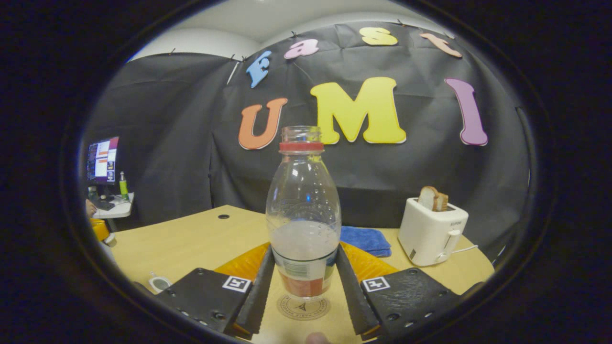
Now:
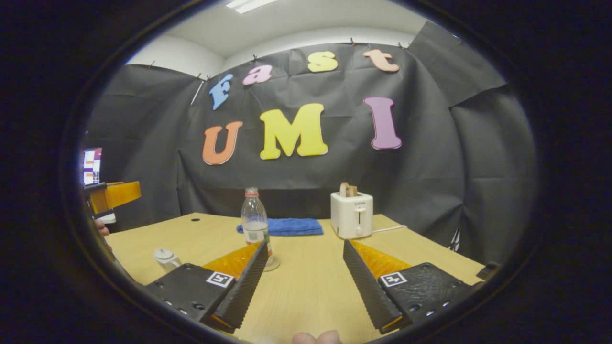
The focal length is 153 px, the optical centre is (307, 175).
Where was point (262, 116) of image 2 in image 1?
[313, 90]
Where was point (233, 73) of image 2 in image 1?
[271, 50]
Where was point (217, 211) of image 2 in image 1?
[254, 205]
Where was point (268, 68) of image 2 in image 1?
[313, 41]
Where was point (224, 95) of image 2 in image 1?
[264, 72]
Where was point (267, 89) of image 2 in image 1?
[315, 61]
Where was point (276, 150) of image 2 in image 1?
[334, 133]
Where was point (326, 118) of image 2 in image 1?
[400, 96]
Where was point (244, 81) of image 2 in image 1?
[285, 55]
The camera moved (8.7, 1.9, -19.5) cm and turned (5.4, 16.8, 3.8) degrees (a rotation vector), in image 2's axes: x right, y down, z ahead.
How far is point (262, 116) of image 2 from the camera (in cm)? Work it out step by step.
Match in image 1: (313, 90)
Lens distortion: too large to triangulate
Depth by eye: about 79.0 cm
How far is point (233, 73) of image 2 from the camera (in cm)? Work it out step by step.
Match in image 1: (271, 50)
Lens distortion: too large to triangulate
Depth by eye: about 95.4 cm
